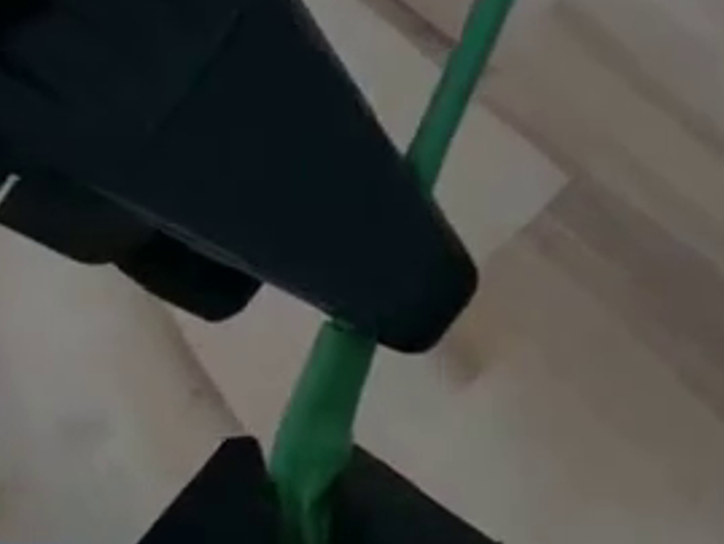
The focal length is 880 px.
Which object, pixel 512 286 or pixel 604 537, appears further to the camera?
pixel 512 286

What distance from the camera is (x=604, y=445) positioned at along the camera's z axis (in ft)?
0.790

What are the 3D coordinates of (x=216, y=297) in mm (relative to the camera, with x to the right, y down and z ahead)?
(-33, 6, 196)

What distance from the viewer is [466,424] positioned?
26.3 cm

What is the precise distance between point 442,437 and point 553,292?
53mm

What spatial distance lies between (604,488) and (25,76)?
0.189 meters

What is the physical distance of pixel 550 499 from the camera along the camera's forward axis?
0.797 ft

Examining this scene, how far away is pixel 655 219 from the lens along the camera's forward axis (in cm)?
25.5

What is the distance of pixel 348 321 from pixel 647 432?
166mm

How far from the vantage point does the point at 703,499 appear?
22.4 centimetres

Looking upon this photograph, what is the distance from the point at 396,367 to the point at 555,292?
5.3 cm

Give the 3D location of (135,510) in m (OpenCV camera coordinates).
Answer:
(-0.086, 0.091, 0.321)

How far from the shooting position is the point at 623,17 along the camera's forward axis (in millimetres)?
282

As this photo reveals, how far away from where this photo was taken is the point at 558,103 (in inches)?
11.15

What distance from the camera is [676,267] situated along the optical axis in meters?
0.247

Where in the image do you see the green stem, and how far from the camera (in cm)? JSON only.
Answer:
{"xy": [332, 397], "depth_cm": 9.2}

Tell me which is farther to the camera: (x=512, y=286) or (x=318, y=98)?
(x=512, y=286)

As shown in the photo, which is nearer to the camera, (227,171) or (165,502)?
(227,171)
